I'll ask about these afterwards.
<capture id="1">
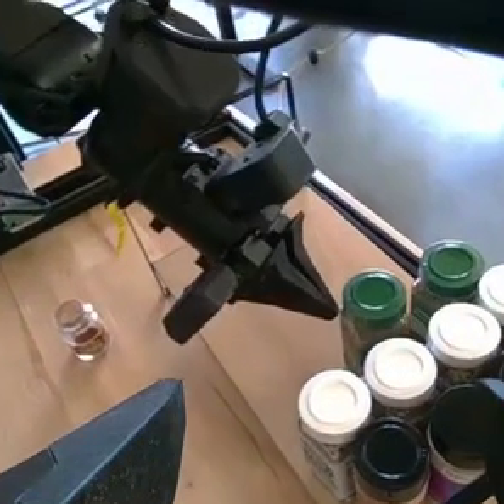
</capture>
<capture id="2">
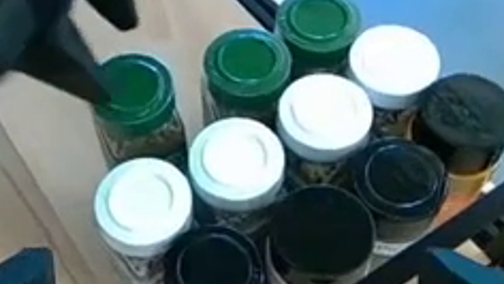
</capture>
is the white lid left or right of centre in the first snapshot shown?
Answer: Right.
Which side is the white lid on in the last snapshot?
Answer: Left.
